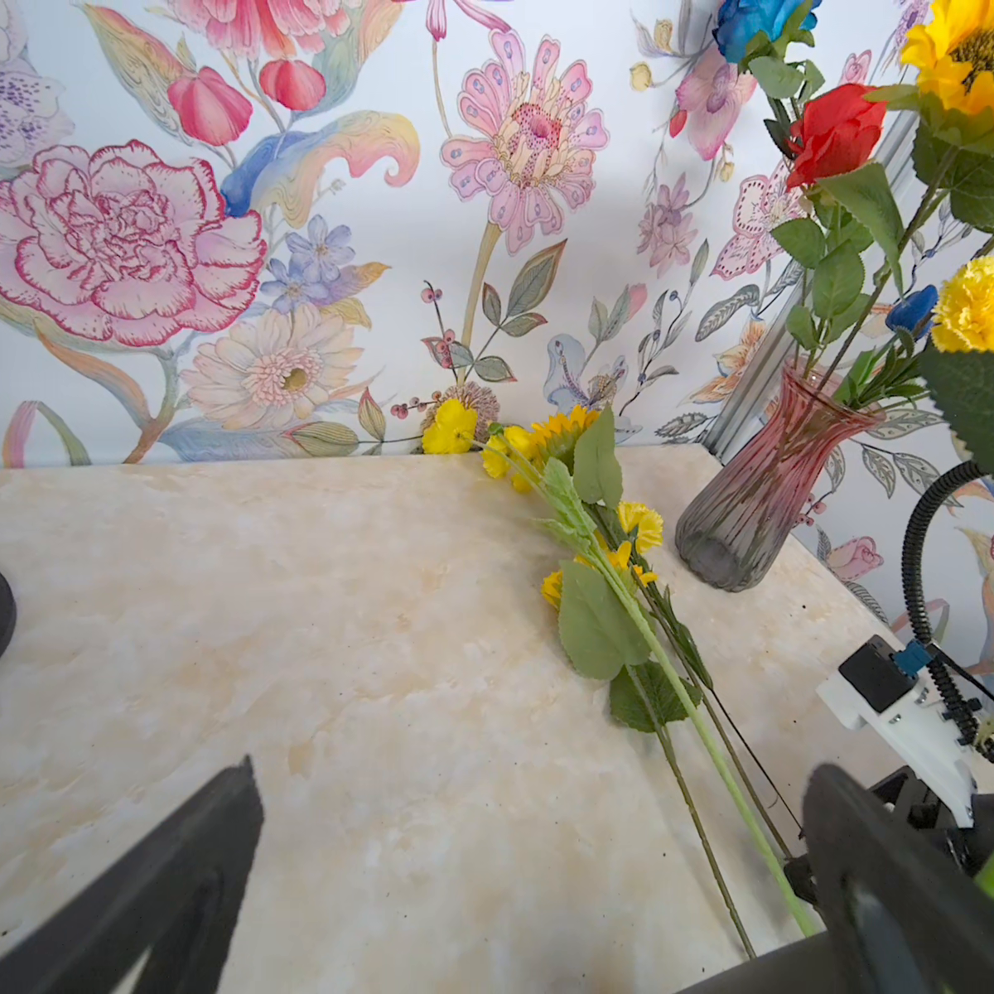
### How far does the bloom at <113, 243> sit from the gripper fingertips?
approximately 43.3 centimeters

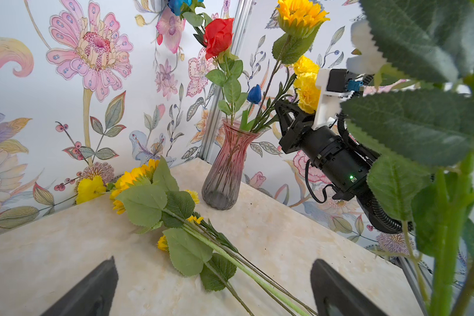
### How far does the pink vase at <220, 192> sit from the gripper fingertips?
approximately 43.5 centimeters

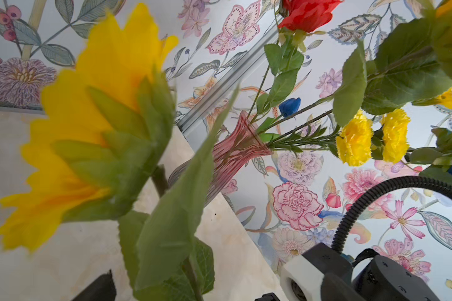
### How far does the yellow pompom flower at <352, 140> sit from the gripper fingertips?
approximately 24.9 centimeters

